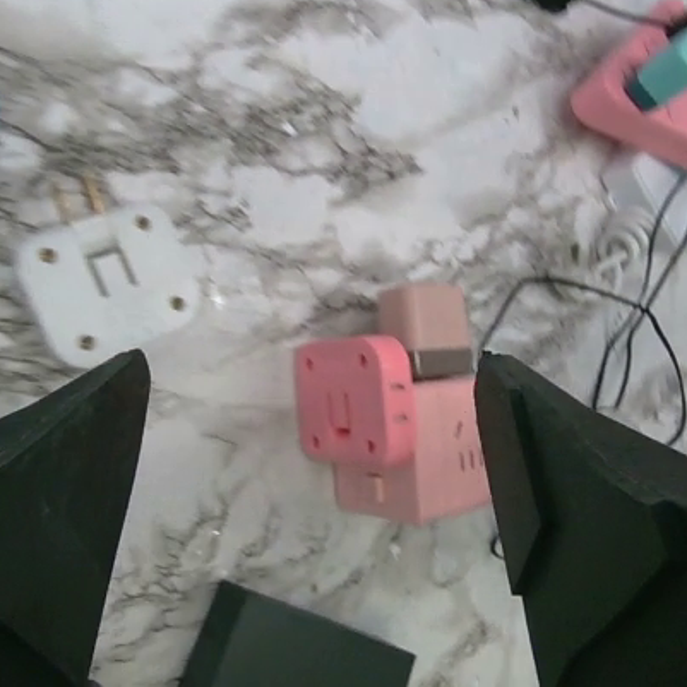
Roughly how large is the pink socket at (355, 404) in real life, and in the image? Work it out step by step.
Physical size ≈ 5.5 cm
Opposite edges: (352, 337), (358, 464)
Size in the image = sqrt((358 - 352)^2 + (464 - 337)^2) = 127 px
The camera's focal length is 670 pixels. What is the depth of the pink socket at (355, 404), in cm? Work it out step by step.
Distance from the camera = focal length * physical size / size in the image = 670 * 5.5 / 127 = 29.0 cm
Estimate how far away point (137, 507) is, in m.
0.274
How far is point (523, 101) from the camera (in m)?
0.463
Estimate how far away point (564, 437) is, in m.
0.098
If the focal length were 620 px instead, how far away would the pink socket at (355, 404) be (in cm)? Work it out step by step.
Distance from the camera = focal length * physical size / size in the image = 620 * 5.5 / 127 = 26.9 cm
